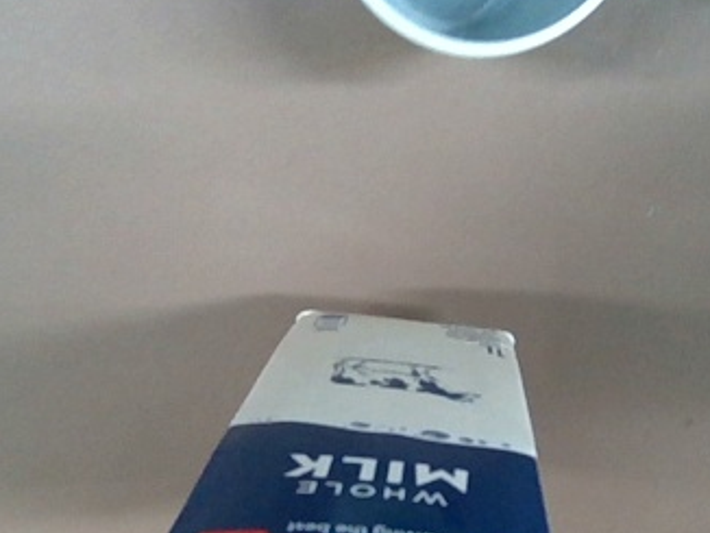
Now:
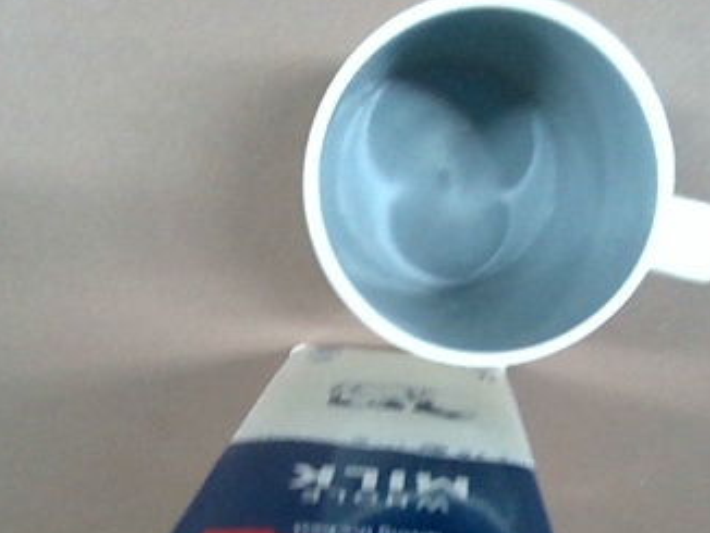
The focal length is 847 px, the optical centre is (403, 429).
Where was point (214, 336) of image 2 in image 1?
[239, 102]
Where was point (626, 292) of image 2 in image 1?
out of view
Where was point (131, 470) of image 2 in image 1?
[177, 243]
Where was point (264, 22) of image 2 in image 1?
out of view
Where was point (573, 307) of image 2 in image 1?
out of view
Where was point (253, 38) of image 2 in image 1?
out of view
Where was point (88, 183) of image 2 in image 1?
out of view
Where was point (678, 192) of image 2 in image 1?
out of view
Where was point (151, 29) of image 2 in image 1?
out of view
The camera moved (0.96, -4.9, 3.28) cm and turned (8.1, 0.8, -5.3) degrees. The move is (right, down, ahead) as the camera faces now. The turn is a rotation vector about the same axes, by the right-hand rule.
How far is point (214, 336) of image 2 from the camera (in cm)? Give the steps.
Same point in image 1: (239, 102)
Lens distortion: small
With the camera's turn undone = (239, 102) rotated by (-8.1, -0.8, 5.3) degrees = (258, 219)
Parallax in y = 219 - 336 = -117 px
Pixels from centre = 219 - 429 = -210 px
Depth = (focal length * move down - pixels from centre * move ahead) / parallax = (847 * (-4.9) - (-210) * 3.28) / (-117) = (-4150.3 - (-688.8)) / (-117) = -3461.5 / (-117) = 29.6 cm
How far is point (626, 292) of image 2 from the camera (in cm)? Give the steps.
Same point in image 1: out of view, so can't triangulate
Depth: about 19.5 cm
